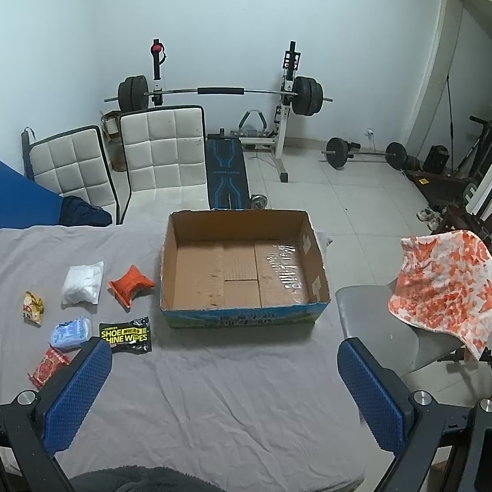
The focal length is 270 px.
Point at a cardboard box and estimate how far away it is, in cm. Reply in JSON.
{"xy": [244, 267], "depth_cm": 64.9}
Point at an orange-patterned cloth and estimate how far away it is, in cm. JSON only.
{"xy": [447, 261], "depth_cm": 65.8}
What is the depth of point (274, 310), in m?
0.510
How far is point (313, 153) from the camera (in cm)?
225.6
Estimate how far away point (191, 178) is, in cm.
121.4
